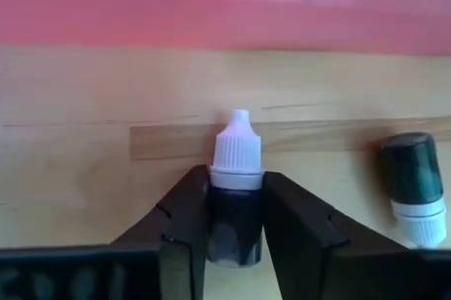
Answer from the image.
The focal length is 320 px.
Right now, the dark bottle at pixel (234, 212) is 20 mm from the gripper tips.
